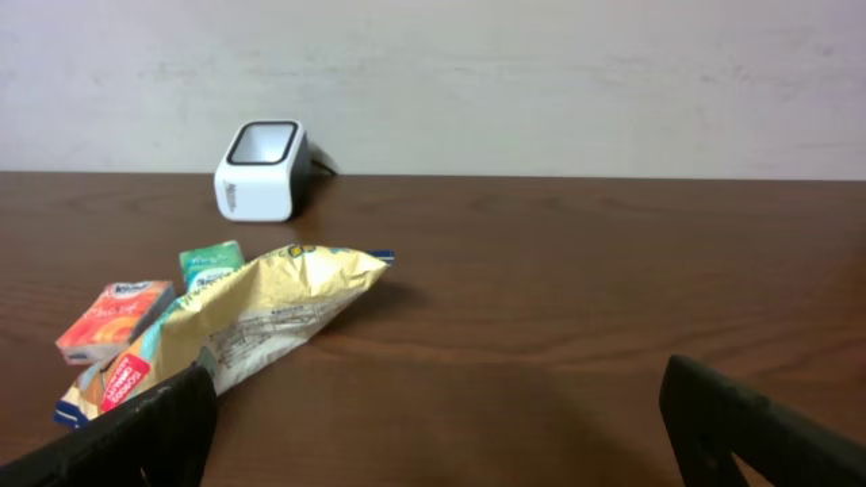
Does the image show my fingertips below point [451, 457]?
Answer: no
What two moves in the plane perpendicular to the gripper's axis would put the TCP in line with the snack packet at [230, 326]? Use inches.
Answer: 5.0 left, then 3.7 down
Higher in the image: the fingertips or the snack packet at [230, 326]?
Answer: the snack packet at [230, 326]
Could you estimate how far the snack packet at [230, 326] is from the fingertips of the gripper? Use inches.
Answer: 8.8
